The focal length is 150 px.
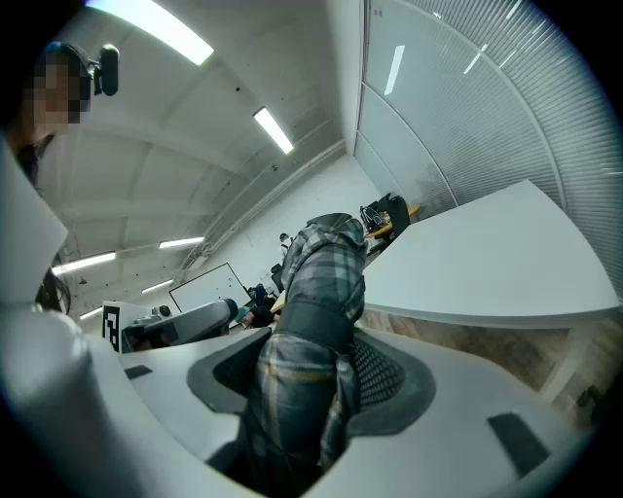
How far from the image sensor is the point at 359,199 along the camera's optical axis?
3325 mm

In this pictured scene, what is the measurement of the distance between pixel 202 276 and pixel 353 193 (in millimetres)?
3613

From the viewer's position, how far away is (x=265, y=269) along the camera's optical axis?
4.129 m

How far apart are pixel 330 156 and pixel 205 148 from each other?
9.320 feet

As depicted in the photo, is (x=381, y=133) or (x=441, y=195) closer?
(x=441, y=195)

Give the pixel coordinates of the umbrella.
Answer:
(317, 321)

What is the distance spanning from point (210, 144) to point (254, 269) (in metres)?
3.342

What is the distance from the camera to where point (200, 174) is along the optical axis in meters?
2.493

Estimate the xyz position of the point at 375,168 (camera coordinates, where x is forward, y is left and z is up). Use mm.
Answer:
(2489, -1208, 1618)

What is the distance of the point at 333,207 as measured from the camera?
3514 millimetres

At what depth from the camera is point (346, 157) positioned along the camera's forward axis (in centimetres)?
327.5

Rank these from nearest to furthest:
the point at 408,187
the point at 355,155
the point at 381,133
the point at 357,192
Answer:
the point at 381,133 < the point at 408,187 < the point at 355,155 < the point at 357,192

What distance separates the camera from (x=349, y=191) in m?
3.357

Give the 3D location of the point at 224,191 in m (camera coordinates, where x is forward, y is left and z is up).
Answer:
(3.486, 2.398, 1.674)

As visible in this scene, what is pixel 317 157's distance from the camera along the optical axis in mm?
3028

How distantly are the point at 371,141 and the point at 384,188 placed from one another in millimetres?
993

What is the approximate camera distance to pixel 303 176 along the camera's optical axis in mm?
3606

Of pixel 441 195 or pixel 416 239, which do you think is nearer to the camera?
pixel 416 239
